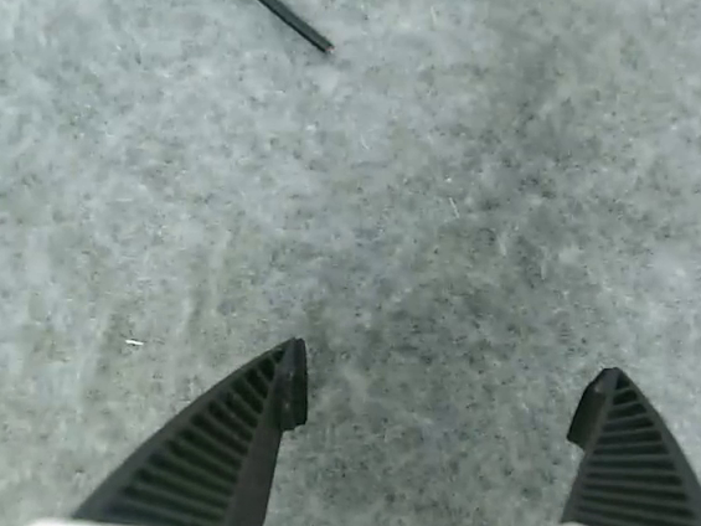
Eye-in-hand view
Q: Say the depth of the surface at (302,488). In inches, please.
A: Around 5.3 inches.
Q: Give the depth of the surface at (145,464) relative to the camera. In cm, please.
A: The depth is 8.6 centimetres.
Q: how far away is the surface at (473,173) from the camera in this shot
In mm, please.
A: It's 154 millimetres away.
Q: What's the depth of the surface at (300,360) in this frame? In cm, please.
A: Roughly 12.1 centimetres from the viewpoint.
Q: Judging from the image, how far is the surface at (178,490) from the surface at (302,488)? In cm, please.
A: 5.7 centimetres or so.
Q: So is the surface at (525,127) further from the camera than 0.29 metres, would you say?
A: No.
